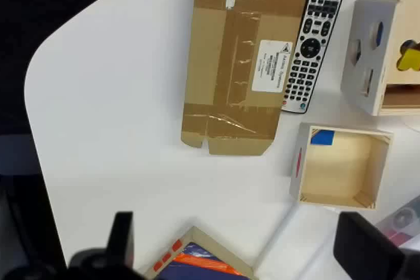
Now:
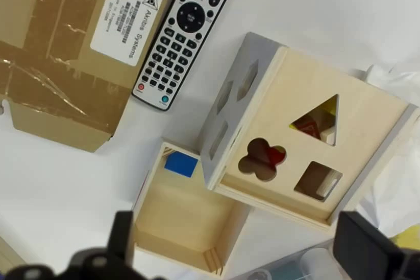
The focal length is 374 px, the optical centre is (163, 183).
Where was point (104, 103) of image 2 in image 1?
[266, 121]
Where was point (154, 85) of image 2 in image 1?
[293, 98]
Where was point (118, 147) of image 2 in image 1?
[272, 146]
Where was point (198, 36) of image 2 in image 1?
[317, 57]
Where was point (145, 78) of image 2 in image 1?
[286, 96]
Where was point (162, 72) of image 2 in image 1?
[297, 88]
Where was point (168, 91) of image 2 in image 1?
[304, 99]
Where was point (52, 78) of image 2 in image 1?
[232, 116]
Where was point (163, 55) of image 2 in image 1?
[296, 77]
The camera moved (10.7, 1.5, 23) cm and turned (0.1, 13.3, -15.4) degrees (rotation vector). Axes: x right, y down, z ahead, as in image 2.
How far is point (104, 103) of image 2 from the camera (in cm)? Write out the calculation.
In image 1: (266, 121)
Lens distortion: small
Without the rotation = (266, 121) rotated by (-0.1, -13.3, 15.4) degrees = (190, 141)
Shift in x = 190 − 104 = 86 px
Pixels from centre = 190 − 163 = 27 px
Depth = (focal length × move right − pixels from centre × move ahead) ÷ shift = (374 × 10.7 − 27 × 23) ÷ 86 = (4001.8 − 621) ÷ 86 = 3380.8 ÷ 86 = 39.3 cm
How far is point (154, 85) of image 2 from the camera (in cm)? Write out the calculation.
In image 1: (293, 98)
Lens distortion: small
Without the rotation = (293, 98) rotated by (-0.1, -13.3, 15.4) degrees = (219, 128)
Shift in x = 219 − 154 = 65 px
Pixels from centre = 219 − 163 = 56 px
Depth = (focal length × move right − pixels from centre × move ahead) ÷ shift = (374 × 10.7 − 56 × 23) ÷ 65 = (4001.8 − 1288) ÷ 65 = 2713.8 ÷ 65 = 41.8 cm
